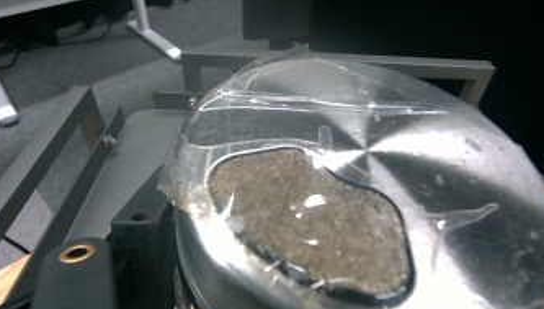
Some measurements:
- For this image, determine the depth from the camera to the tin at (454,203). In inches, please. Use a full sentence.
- The z-distance from the camera to the tin at (454,203) is 2.8 in.
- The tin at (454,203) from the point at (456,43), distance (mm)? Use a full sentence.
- The tin at (454,203) and the point at (456,43) sit about 851 mm from each other.
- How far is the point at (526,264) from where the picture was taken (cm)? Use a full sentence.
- Along the camera's viewing axis, the point at (526,264) is 6.3 cm out.
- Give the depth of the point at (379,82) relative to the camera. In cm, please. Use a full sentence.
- The point at (379,82) lies at roughly 9.3 cm from the camera.
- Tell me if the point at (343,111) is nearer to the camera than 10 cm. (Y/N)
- Y.
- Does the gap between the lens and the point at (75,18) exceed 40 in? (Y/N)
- Y.
